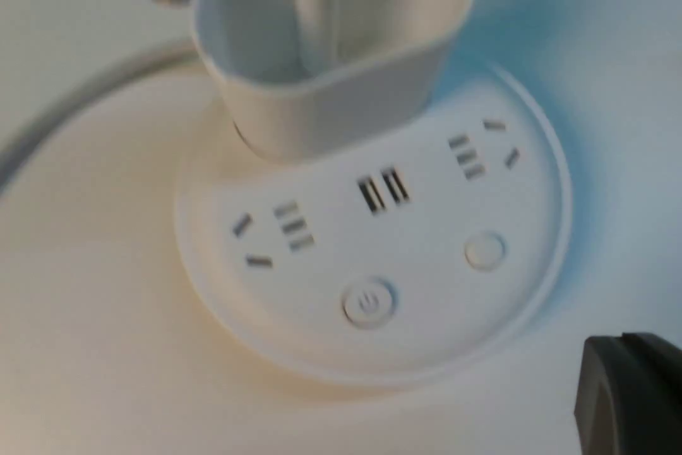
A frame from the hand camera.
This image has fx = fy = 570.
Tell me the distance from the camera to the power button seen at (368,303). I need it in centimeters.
18
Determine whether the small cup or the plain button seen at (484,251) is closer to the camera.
small cup
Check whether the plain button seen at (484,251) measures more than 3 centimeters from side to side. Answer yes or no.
No
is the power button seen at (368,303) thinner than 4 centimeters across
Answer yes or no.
Yes
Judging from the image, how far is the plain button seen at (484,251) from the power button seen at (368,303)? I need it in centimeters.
4
